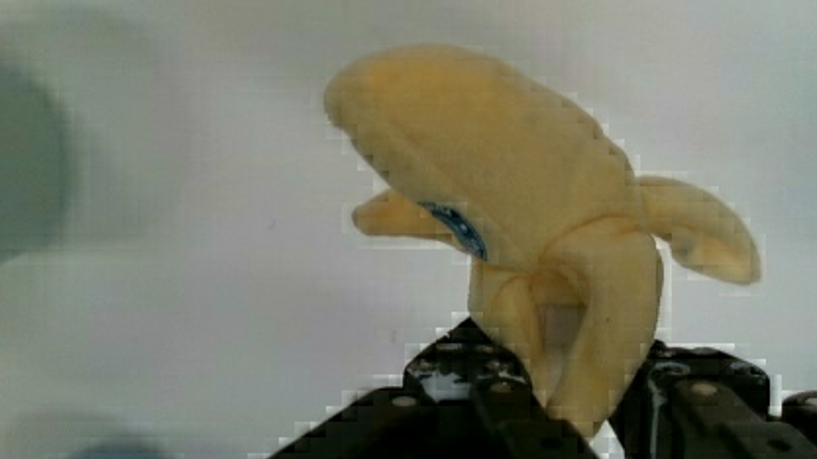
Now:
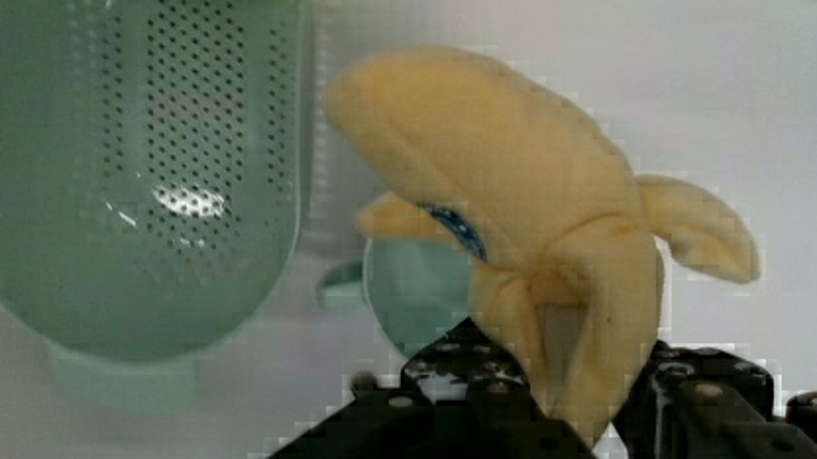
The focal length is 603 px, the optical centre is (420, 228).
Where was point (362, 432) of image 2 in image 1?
on the gripper
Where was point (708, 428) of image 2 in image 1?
on the gripper
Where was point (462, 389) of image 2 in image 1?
on the gripper
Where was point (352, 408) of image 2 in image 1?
on the gripper
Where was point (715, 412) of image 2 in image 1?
on the gripper
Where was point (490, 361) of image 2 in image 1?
on the gripper
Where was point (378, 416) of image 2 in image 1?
on the gripper
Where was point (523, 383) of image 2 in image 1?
on the gripper
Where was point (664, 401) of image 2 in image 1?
on the gripper
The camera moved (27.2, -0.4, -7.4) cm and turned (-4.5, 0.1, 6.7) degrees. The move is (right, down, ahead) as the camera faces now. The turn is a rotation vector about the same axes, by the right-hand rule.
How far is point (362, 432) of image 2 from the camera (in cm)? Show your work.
Match in image 1: it moves with the camera, so can't triangulate
Estimated depth ≈ 9.7 cm
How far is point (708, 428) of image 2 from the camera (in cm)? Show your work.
Match in image 1: it moves with the camera, so can't triangulate
Estimated depth ≈ 10.3 cm
